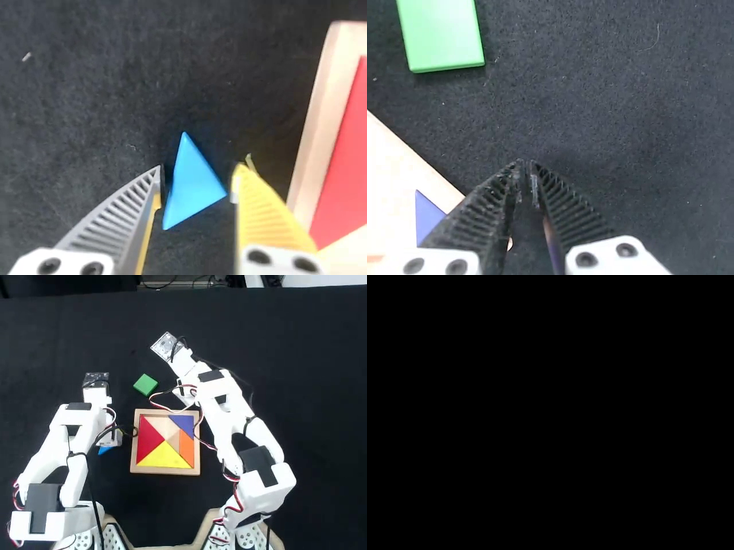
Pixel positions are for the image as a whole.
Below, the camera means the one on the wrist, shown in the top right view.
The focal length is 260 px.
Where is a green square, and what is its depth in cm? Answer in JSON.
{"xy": [440, 34], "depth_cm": 12.7}
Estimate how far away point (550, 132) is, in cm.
15.3
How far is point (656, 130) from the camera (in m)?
0.169
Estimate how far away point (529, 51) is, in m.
0.147
